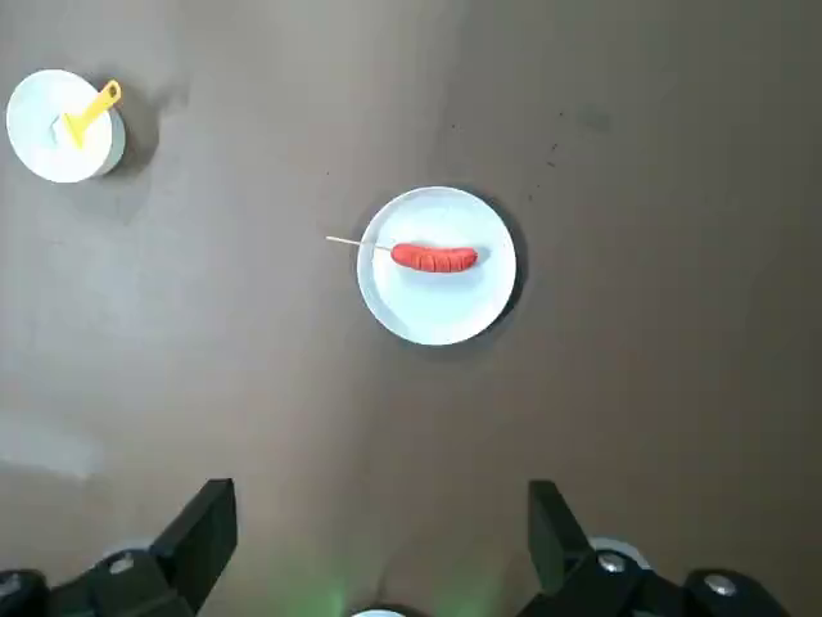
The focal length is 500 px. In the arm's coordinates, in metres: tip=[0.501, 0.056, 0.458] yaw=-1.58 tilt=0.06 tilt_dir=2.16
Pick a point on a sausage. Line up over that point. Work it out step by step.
Sausage: at (412, 256)
Where the gripper would land: (424, 300)
Error right in the picture ≈ -0.012 m
Error up in the picture ≈ 0.055 m
Picture right, in the arm's axes = (cos(yaw), sin(yaw)) = (cos(-1.58), sin(-1.58)) = (-0.009, -1.000)
Picture up, in the arm's axes = (-sin(yaw), cos(yaw)) = (1.000, -0.009)
Move = error right × picture right + error up × picture up = -0.012 × (-0.009, -1.000) + 0.055 × (1.000, -0.009) = (0.055, 0.012) m
New position = tip + move = (0.501, 0.056) + (0.055, 0.012) = (0.556, 0.068) m
Length of the move = √(0.055² + 0.012²) = 0.056 m
Lined up to begin with (within 0.02 m)? 0.056 ≥ 0.02, so no
